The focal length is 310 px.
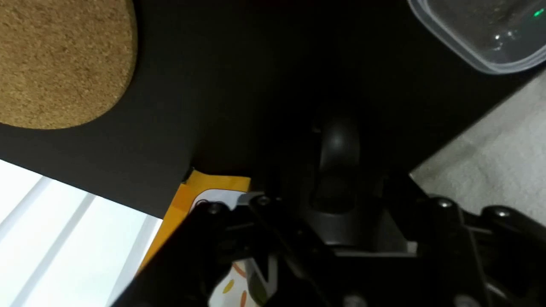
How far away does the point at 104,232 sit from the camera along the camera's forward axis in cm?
80.2

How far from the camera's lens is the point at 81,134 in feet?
0.851

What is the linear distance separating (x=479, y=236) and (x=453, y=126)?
0.148m

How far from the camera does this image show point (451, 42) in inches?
7.06

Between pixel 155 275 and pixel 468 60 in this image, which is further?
pixel 468 60

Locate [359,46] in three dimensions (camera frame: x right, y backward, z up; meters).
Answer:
(0.054, -0.201, 0.070)

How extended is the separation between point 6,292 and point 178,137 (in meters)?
0.708

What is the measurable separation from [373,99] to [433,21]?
0.064 metres

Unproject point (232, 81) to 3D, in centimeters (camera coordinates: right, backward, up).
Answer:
(-3.0, -22.2, 5.2)

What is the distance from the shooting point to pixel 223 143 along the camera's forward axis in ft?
0.853

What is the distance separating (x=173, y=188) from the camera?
301 mm

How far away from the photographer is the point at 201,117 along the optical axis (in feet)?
0.799

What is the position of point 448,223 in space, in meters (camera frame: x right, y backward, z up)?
(0.059, -0.106, -0.023)

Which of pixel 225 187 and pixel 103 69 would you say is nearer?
pixel 103 69

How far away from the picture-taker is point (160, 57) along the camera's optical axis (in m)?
0.212

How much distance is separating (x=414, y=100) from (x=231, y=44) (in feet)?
0.441

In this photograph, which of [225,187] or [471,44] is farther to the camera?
[225,187]

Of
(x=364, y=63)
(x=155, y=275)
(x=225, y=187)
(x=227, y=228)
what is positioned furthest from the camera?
(x=225, y=187)

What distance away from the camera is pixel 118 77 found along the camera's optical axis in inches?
8.49

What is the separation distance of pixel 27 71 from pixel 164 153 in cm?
10.8

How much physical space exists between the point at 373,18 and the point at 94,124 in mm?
221

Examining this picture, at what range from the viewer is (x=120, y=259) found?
0.771 m

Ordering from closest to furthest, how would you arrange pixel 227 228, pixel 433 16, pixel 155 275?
pixel 155 275, pixel 227 228, pixel 433 16
